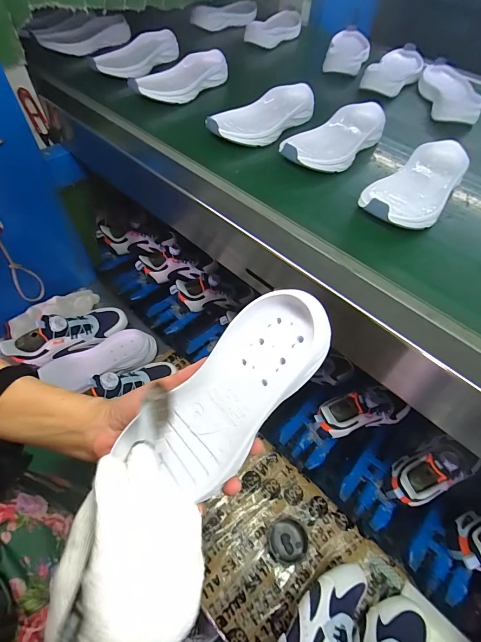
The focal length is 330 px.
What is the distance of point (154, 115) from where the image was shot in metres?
0.549

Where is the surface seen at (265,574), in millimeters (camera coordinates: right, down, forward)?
(37, 379, 492)

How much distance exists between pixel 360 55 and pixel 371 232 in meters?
0.492

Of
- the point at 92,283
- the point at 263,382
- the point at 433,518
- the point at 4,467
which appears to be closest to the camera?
the point at 263,382

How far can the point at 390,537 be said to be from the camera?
74.3cm

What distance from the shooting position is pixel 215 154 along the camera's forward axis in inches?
19.12

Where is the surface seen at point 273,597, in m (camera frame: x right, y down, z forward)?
(0.047, 0.400, 0.477)

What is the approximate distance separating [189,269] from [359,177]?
1.574 ft

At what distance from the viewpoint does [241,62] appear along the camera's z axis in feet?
2.361

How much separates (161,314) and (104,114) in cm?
41.6

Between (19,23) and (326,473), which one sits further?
(326,473)

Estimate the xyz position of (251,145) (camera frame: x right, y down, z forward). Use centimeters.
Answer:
(1.6, -25.1, 47.1)

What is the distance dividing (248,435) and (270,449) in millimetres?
367

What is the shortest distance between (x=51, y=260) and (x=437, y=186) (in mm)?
747

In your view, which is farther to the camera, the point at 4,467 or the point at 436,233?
the point at 436,233

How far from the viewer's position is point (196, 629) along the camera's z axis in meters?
0.929

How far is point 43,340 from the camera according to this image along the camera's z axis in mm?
624

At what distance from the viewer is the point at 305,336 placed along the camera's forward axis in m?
0.265

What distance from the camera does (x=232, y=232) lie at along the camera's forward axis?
2.449 feet

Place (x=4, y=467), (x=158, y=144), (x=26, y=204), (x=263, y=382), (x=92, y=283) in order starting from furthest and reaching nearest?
1. (x=92, y=283)
2. (x=26, y=204)
3. (x=158, y=144)
4. (x=4, y=467)
5. (x=263, y=382)

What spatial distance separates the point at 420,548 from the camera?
549mm
